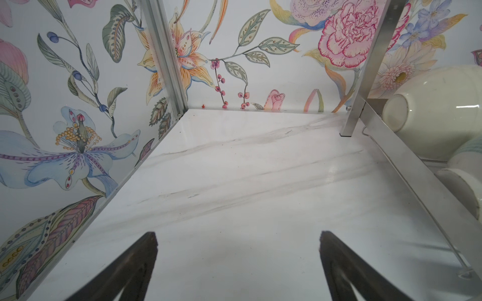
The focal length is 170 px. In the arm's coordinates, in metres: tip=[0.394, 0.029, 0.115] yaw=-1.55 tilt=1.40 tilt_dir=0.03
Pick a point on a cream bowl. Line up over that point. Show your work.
Cream bowl: pixel (438, 109)
Going straight down, the gripper lands: below the image
Error right in the image ~ 0.230 m
Error up in the image ~ 0.128 m
Image right, in the arm's axes = (cos(yaw), sin(yaw)) = (cos(-1.55), sin(-1.55)) = (0.021, -1.000)
Image up, in the arm's axes = (-sin(yaw), cos(yaw)) = (1.000, 0.021)
Move = error right * image right + error up * image up = 0.230 * (0.021, -1.000) + 0.128 * (1.000, 0.021) = (0.133, -0.227) m
New position = tip + move = (0.394, 0.029) + (0.133, -0.227) = (0.527, -0.198) m
Length of the move = sqrt(0.133**2 + (-0.227)**2) = 0.263 m
Lined up already (within 0.02 m)? 0.263 >= 0.02, so no
